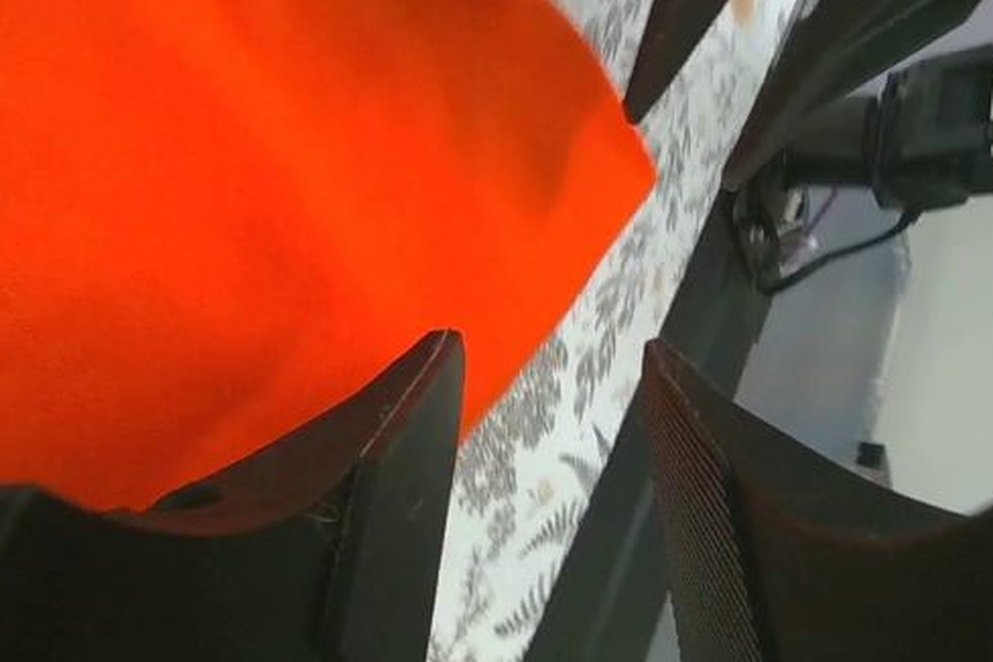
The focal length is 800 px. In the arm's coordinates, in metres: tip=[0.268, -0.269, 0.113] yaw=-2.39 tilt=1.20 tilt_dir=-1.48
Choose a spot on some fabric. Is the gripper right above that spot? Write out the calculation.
Fabric: at (265, 124)
Where the gripper would land: (264, 316)
Offset right in the image ≈ 0.001 m
Offset up in the image ≈ 0.046 m
Image right, in the arm's axes = (cos(yaw), sin(yaw)) = (cos(-2.39), sin(-2.39)) = (-0.731, -0.683)
Image up, in the arm's axes = (-sin(yaw), cos(yaw)) = (0.683, -0.731)
Move = offset right * image right + offset up * image up = 0.001 * (-0.731, -0.683) + 0.046 * (0.683, -0.731) = (0.031, -0.034) m
Goal = tip + move = (0.268, -0.269) + (0.031, -0.034) = (0.299, -0.303) m
Distance to move = sqrt(0.031^2 + (-0.034)^2) = 0.046 m
Lined up (within 0.02 m)? 0.046 >= 0.02, so no
